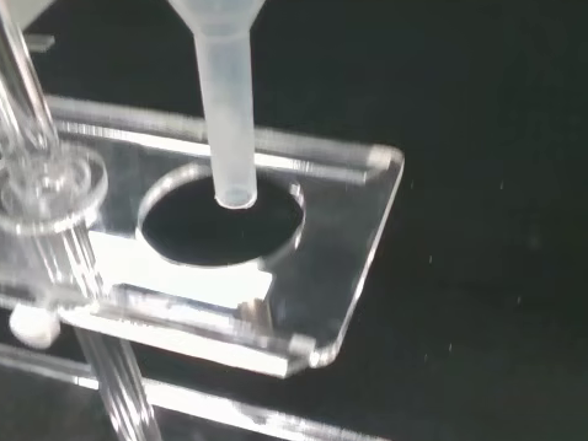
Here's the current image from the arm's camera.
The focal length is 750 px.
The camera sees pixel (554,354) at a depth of 37.4 cm.
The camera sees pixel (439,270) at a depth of 42.0 cm.
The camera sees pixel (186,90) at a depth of 58.3 cm.
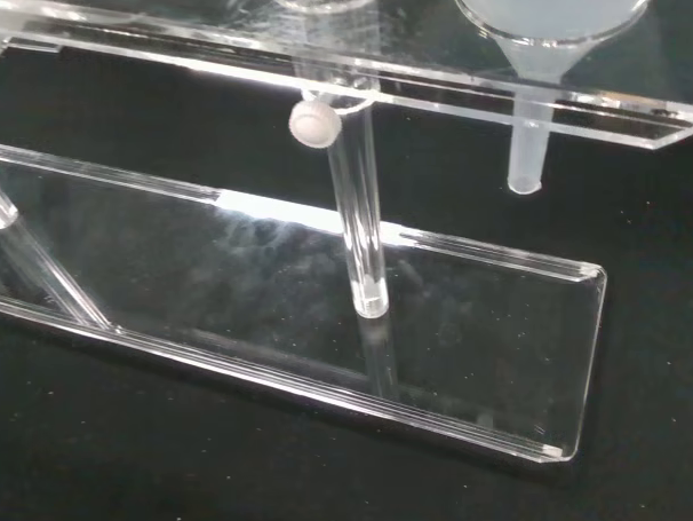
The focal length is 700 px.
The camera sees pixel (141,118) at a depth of 41.8 cm.
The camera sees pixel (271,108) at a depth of 41.0 cm.
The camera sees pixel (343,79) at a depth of 15.4 cm.
